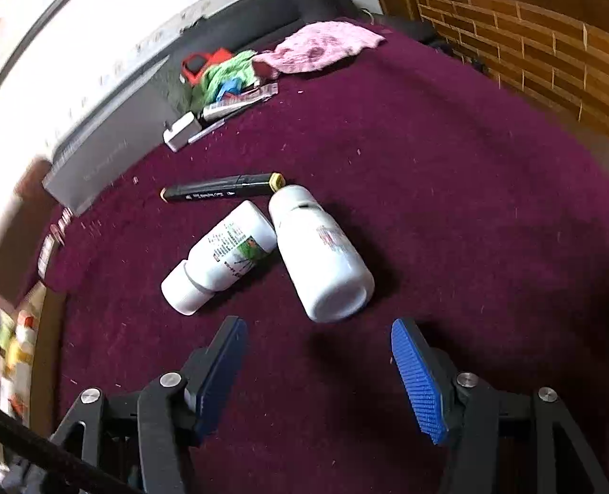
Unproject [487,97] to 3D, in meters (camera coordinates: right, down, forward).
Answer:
(0.143, -0.119, 0.177)

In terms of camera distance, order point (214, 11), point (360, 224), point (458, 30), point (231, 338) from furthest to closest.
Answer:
1. point (214, 11)
2. point (458, 30)
3. point (360, 224)
4. point (231, 338)

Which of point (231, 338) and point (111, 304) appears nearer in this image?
point (231, 338)

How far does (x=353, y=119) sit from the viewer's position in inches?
9.04

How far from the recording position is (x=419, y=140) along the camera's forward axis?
0.607ft

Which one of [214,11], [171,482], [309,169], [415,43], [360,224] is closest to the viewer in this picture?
[171,482]

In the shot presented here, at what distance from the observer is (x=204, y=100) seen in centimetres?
39.8

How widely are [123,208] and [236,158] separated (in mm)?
190

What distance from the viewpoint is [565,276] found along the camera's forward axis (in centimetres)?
9.9

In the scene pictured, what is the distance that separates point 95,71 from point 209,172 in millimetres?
1611

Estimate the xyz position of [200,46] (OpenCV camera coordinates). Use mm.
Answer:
(-491, -928, 1062)

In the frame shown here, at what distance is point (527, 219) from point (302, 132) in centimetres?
19.3

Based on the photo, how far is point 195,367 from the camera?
0.082 metres

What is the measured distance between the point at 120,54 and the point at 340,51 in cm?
152.9

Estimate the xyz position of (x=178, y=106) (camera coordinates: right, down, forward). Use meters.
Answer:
(-0.191, -0.210, 0.374)

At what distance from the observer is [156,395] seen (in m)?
0.066

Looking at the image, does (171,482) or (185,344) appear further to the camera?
(185,344)

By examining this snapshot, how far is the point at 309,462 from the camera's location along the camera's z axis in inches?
4.21

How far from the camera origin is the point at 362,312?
139mm

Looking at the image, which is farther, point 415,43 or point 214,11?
point 214,11

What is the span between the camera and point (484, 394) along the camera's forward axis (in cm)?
6.2

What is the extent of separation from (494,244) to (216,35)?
4.692 ft

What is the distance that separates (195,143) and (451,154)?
296mm
